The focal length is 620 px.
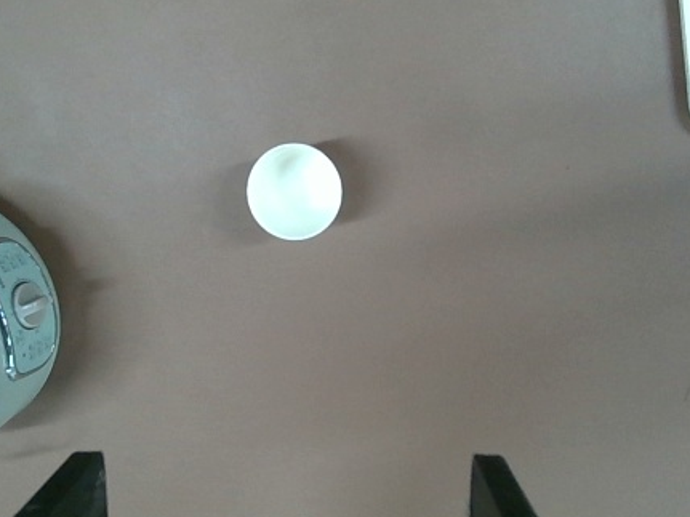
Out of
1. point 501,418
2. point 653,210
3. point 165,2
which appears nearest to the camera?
point 165,2

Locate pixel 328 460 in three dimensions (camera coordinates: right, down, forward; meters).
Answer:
(-0.017, 0.208, 0.641)

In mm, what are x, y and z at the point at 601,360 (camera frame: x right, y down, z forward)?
(250, 100, 612)

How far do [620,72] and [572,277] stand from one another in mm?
189

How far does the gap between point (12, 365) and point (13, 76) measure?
264 mm

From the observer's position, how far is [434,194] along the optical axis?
577 mm

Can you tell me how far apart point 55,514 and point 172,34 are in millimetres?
503

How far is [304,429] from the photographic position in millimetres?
633

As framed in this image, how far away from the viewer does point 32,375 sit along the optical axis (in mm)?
546

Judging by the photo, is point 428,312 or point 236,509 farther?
point 236,509

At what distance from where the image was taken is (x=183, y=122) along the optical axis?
565 mm

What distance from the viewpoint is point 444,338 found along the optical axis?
1.997ft

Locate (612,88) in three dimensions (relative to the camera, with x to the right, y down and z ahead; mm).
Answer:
(237, -150, 553)

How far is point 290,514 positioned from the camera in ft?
2.153

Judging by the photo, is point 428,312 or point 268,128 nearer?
point 268,128

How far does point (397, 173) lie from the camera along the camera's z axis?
57.3 cm

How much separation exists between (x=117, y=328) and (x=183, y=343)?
0.067m

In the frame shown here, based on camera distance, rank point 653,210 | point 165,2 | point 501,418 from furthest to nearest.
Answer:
point 501,418, point 653,210, point 165,2

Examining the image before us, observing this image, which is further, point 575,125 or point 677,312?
point 677,312

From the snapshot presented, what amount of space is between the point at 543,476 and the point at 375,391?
0.196 m

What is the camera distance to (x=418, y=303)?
601mm

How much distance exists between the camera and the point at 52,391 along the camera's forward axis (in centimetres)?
62.9

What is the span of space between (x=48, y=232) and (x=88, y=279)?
0.058 meters
